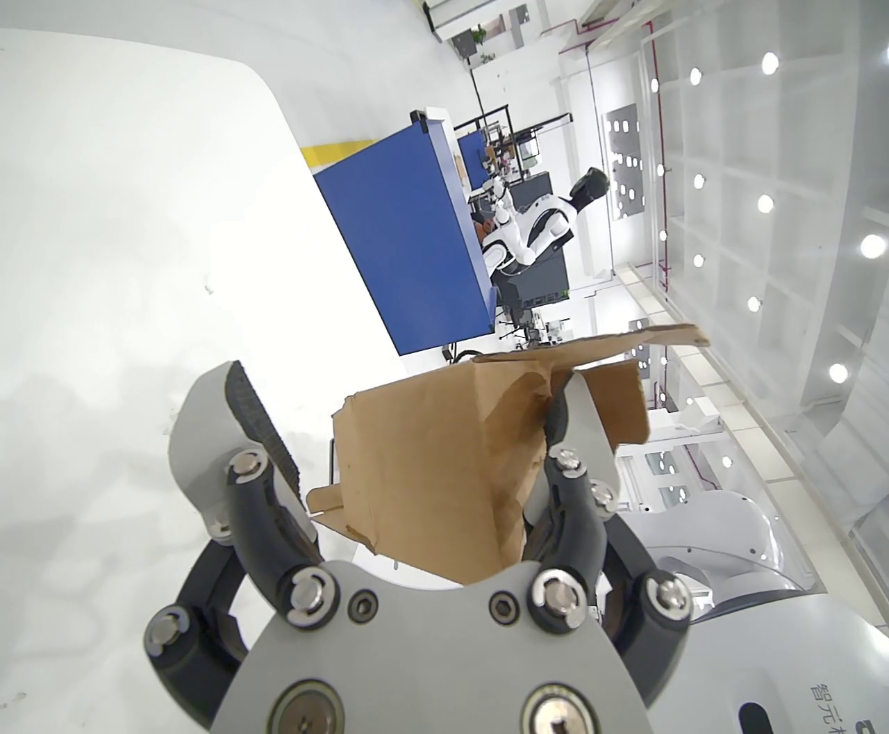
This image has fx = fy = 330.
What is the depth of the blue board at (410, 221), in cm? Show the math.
Physical span ≈ 61.2 cm
Edges: (374, 144), (466, 339)
Span in the image = √((466 - 374)² + (339 - 144)²) = 216 px
Depth = focal length × physical span / span in the image = 330 × 61.2 / 216 = 93.5 cm
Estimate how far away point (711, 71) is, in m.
4.784
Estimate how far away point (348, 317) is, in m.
0.540
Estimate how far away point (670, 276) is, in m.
7.290
